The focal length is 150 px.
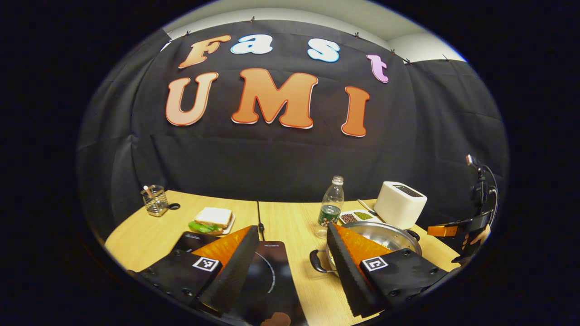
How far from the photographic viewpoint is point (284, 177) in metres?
0.664

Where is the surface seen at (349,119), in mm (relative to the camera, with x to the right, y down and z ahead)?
(287, -243, 618)

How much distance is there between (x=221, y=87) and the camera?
507mm

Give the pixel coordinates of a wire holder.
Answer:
[155,200]

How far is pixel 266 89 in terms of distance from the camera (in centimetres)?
53.8

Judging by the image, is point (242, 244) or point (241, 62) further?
point (241, 62)

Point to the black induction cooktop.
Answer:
(267, 276)

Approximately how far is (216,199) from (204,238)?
0.312 metres

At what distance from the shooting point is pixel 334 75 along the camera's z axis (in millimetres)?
566

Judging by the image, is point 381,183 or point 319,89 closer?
point 319,89

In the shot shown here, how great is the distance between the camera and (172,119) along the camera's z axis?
502 mm

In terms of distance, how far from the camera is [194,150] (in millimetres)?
571

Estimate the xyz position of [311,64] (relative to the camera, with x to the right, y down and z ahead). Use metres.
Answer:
(0.110, -0.557, 0.543)

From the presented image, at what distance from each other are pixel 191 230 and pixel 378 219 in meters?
0.686

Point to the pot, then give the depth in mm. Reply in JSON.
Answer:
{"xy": [389, 233], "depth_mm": 325}

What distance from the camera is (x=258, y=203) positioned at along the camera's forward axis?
0.597 m

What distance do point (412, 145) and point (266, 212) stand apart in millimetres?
994

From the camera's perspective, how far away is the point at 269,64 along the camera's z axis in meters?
0.519

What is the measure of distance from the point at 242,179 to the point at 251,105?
379mm

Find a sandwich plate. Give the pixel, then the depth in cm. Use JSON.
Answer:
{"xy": [212, 221], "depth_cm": 36.5}
